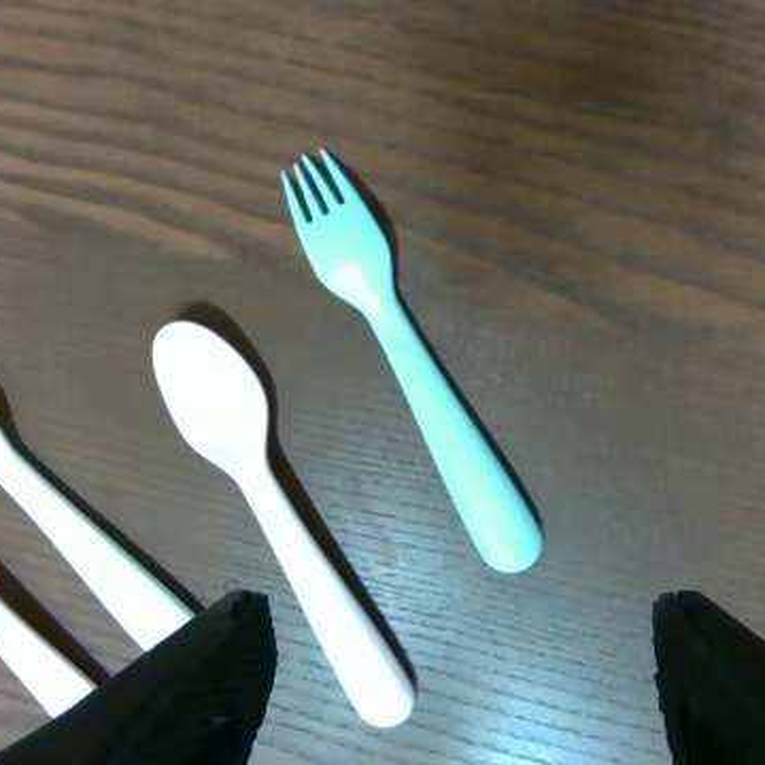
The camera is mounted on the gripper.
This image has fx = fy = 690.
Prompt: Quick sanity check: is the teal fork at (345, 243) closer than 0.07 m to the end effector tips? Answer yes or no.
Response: No

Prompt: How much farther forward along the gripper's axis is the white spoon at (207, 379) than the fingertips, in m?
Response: 0.142 m or so.

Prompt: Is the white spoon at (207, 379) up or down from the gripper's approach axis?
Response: It's down.

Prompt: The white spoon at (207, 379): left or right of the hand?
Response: Looks like left.

